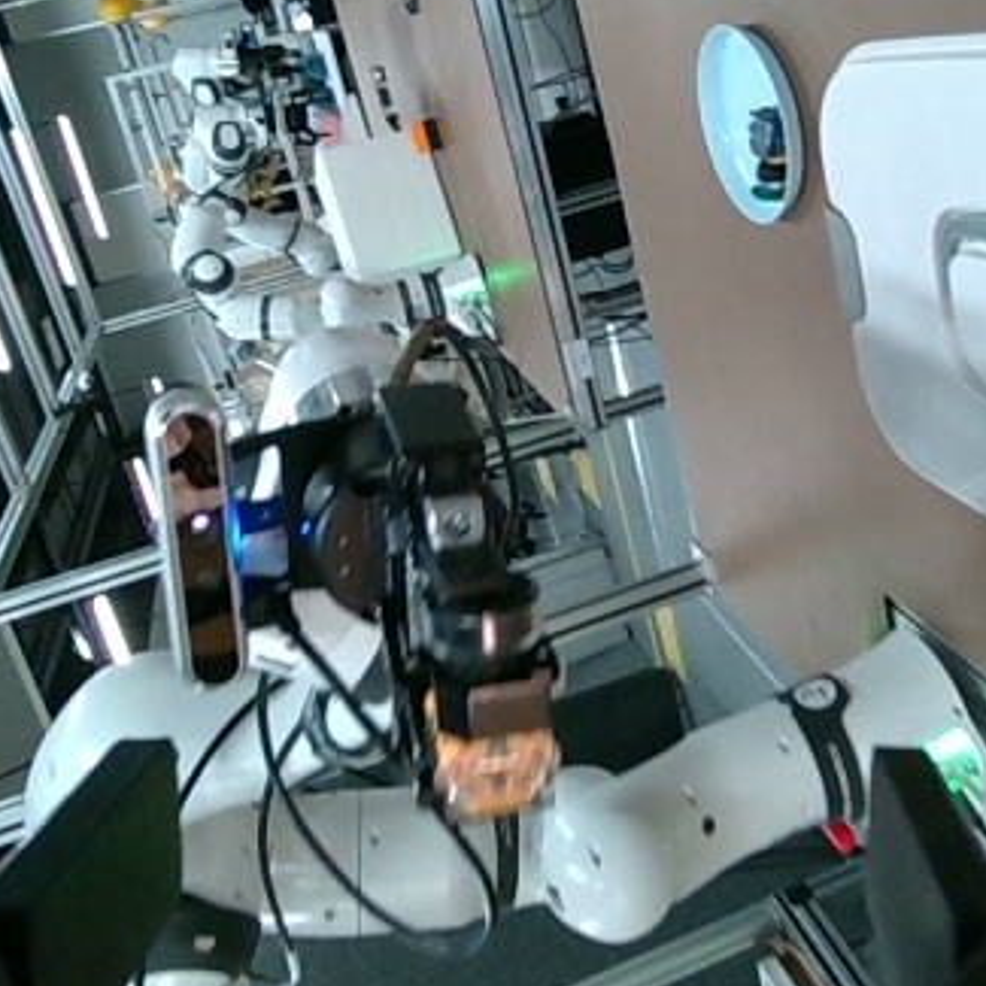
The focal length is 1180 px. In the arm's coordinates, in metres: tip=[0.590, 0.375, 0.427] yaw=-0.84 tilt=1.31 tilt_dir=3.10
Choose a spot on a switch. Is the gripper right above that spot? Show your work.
Switch: at (489, 720)
Spot straight below the gripper: right of the image
Offset right in the image ~ -0.075 m
Offset up in the image ~ -0.162 m
Image right, in the arm's axes = (cos(yaw), sin(yaw)) = (cos(-0.84), sin(-0.84)) = (0.667, -0.745)
Image up, in the arm's axes = (-sin(yaw), cos(yaw)) = (0.745, 0.667)
Move = offset right * image right + offset up * image up = -0.075 * (0.667, -0.745) + (-0.162) * (0.745, 0.667) = (-0.171, -0.052) m
Goal = tip + move = (0.590, 0.375) + (-0.171, -0.052) = (0.419, 0.323) m
Length of the move = sqrt((-0.171)**2 + (-0.052)**2) = 0.179 m
Lined up (within 0.02 m)? 0.179 >= 0.02, so no
